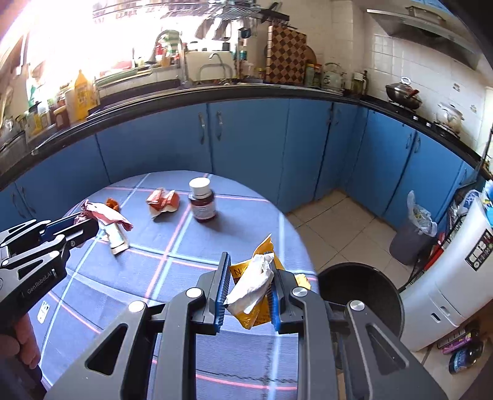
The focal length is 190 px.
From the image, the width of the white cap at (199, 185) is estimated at 3.0 cm.
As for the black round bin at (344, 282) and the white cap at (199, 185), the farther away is the black round bin.
